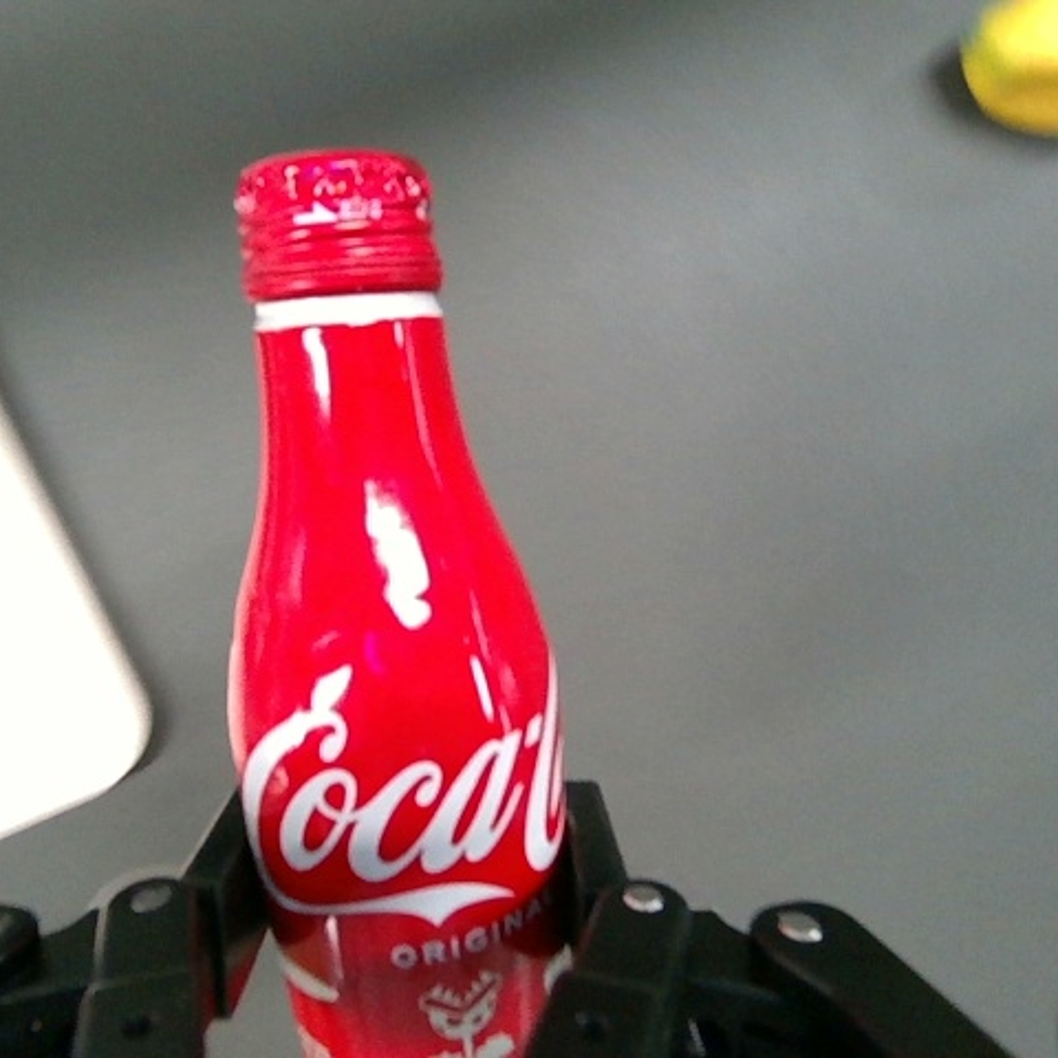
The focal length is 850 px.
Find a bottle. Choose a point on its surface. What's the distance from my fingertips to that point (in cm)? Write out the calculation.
Where the fingertips would meet: pixel (408, 822), depth ≈ 15.5 cm
Bottle: pixel (391, 699), depth ≈ 10.5 cm
Forward = object depth − fingertip depth = 10.5 − 15.5 = -5.0 cm
Right of the fingertips ≈ 0.1 cm
Down from the fingertips ≈ -3.2 cm
Total distance = √(forward² + right² + down²) = √((-5.0)² + 0.1² + (-3.2)²) = 5.9 cm
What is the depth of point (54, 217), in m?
0.381
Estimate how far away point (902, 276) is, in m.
0.408
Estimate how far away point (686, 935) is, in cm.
9.8
